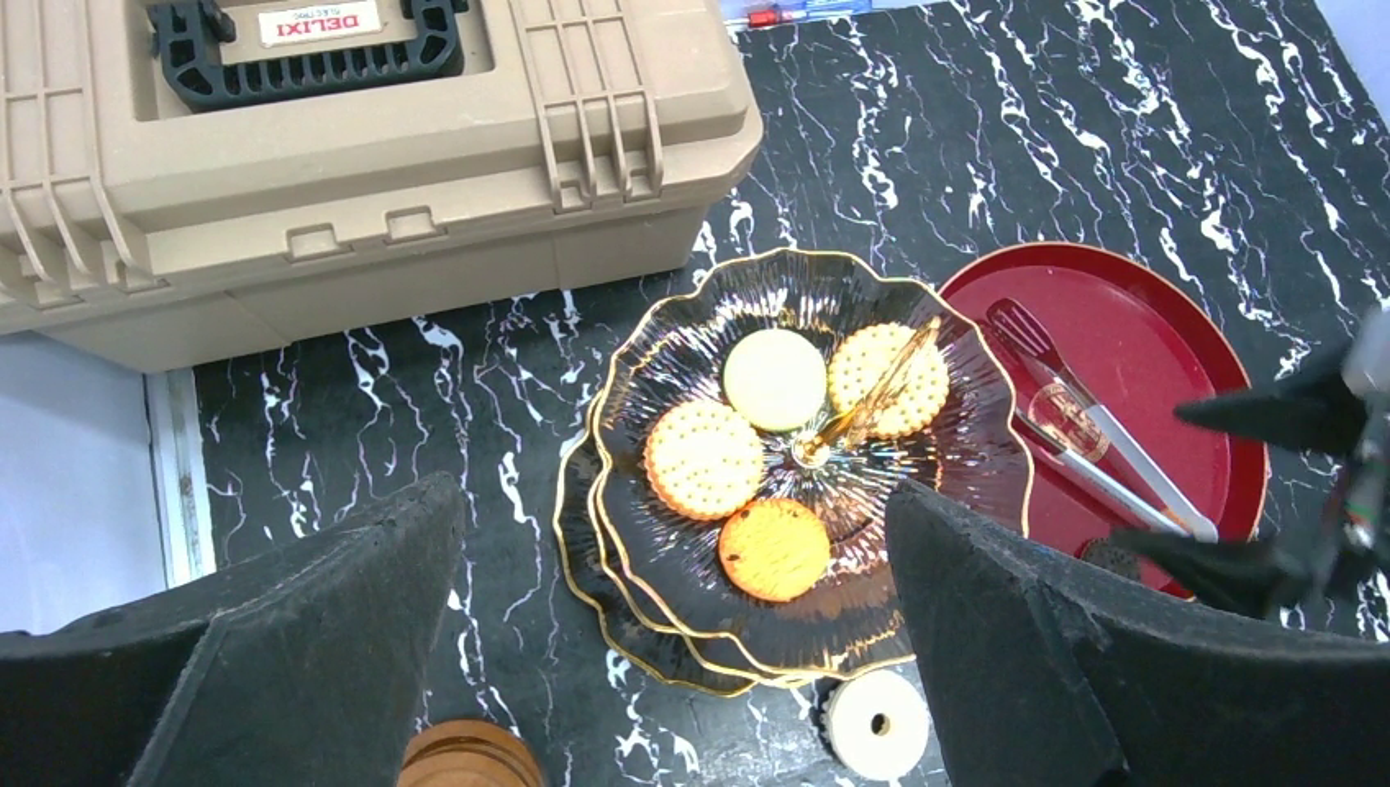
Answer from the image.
is the biscuit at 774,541 farther from the camera than the red tray at 1141,343 or closer? one word please
closer
If the gripper fingers can only open to 2 centimeters, is the biscuit too wide to fit between them? Yes or no?
yes
Find the red tray at 1141,343 in the image. Is the biscuit to the right or left of it?
left
